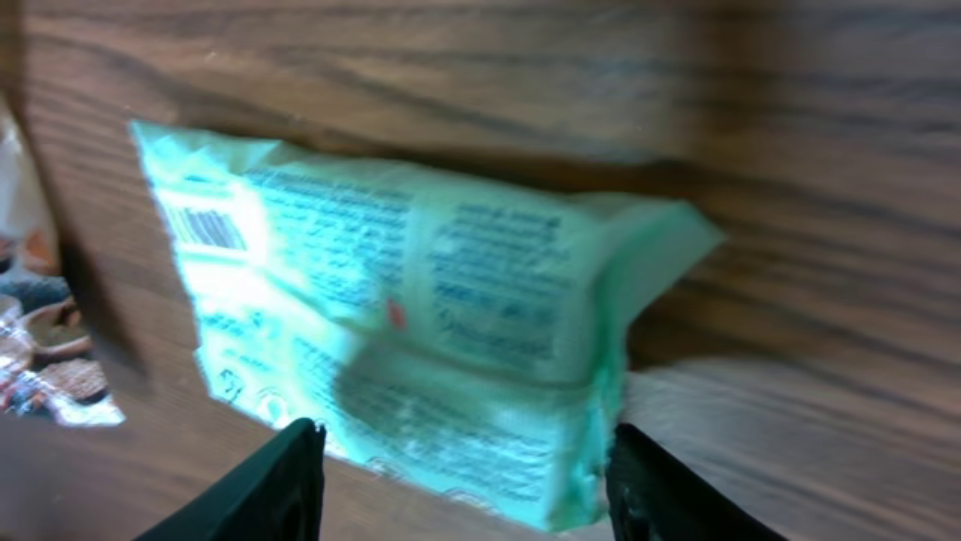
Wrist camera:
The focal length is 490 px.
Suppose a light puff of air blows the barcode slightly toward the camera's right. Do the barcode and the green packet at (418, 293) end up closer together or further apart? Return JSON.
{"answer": "closer together"}
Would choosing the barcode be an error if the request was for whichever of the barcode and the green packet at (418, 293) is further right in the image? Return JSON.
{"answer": "yes"}
